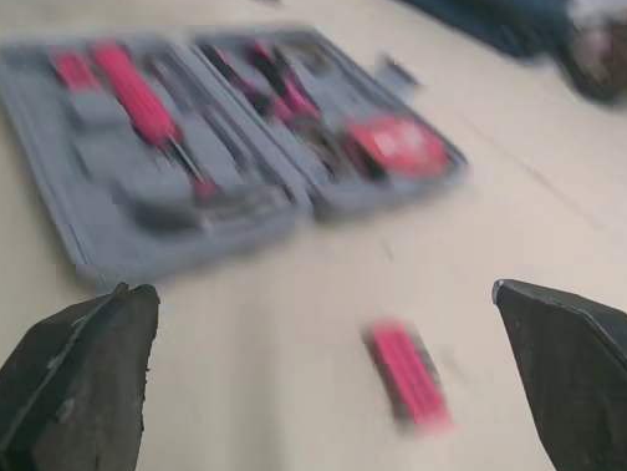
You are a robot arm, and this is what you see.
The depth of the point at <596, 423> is 7.0 cm.
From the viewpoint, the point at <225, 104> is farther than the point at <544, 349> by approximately 21.7 cm.
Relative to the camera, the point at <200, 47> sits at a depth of 35.8 cm.
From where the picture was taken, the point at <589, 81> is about 51.0 cm away.
